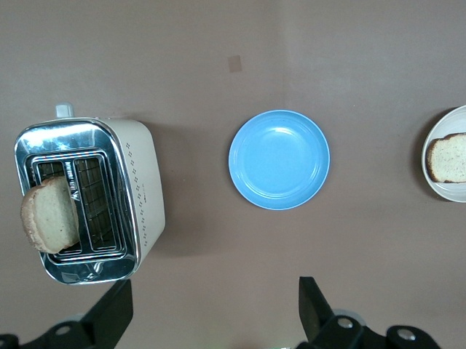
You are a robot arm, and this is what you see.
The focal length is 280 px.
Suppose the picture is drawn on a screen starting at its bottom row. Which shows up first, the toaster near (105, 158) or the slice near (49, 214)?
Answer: the slice
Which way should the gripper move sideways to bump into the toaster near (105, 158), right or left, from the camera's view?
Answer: left
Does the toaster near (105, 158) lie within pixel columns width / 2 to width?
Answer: no
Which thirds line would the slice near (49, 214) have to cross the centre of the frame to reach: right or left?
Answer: right
